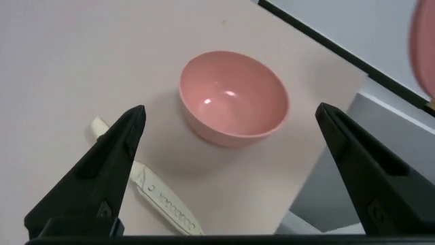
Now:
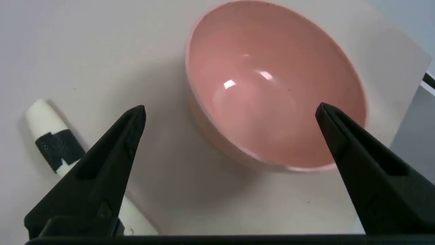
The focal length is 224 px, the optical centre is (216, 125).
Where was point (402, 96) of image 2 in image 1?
[339, 101]
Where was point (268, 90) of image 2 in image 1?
[234, 103]
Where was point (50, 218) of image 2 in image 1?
on the gripper
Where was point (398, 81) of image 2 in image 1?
[337, 91]
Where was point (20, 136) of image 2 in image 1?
[85, 138]
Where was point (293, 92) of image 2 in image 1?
[250, 102]
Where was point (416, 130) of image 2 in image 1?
[371, 130]
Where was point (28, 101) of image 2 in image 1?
[88, 119]
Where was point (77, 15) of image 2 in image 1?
[112, 69]
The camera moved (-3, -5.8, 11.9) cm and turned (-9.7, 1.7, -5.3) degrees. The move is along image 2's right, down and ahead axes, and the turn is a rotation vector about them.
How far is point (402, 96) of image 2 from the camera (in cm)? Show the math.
Match in image 1: (339, 101)
Lens distortion: small
Without the rotation = (339, 101) rotated by (9.7, -1.7, 5.3) degrees = (337, 74)
Parallax in x = 337 − 402 = -65 px
Pixels from centre = 337 − 216 = 121 px
Depth = (focal length × move right − pixels from centre × move ahead) / parallax = (224 × (-3) − 121 × 11.9) / (-65) = (-672 − 1439.9) / (-65) = -2111.9 / (-65) = 32.5 cm
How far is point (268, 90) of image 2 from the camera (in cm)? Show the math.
Match in image 1: (234, 103)
Lens distortion: small
Without the rotation = (234, 103) rotated by (9.7, -1.7, 5.3) degrees = (232, 65)
Parallax in x = 232 − 268 = -36 px
Pixels from centre = 232 − 216 = 16 px
Depth = (focal length × move right − pixels from centre × move ahead) / parallax = (224 × (-3) − 16 × 11.9) / (-36) = (-672 − 190.4) / (-36) = -862.4 / (-36) = 24.0 cm
